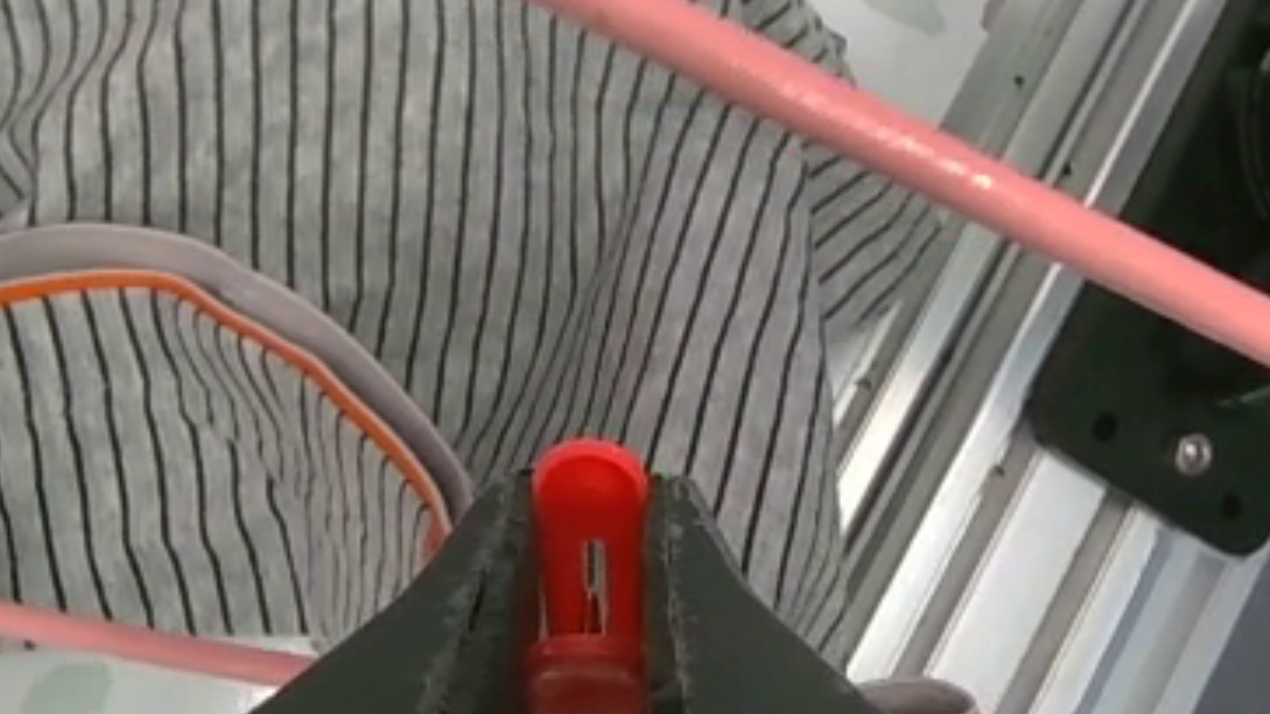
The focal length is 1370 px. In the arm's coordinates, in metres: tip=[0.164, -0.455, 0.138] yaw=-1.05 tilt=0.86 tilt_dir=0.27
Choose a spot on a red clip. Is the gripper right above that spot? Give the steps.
Red clip: at (589, 488)
Where the gripper would land: (451, 391)
Gap right in the image: about -0.006 m, ignoring height (the point only appears right of the landing spot because of the viewpoint)
Gap up in the image: about 0.005 m, ignoring height (the point only appears below the landing spot because of the viewpoint)
Image right, in the arm's axes = (cos(yaw), sin(yaw)) = (cos(-1.05), sin(-1.05)) = (0.498, -0.867)
Image up, in the arm's axes = (-sin(yaw), cos(yaw)) = (0.867, 0.498)
Move = gap right * image right + gap up * image up = -0.006 * (0.498, -0.867) + 0.005 * (0.867, 0.498) = (0.001, 0.008) m
Target = tip + move = (0.164, -0.455) + (0.001, 0.008) = (0.165, -0.447) m
Distance to move = sqrt(0.001^2 + 0.008^2) = 0.008 m
Lined up (within 0.02 m)? 0.008 < 0.02, so yes
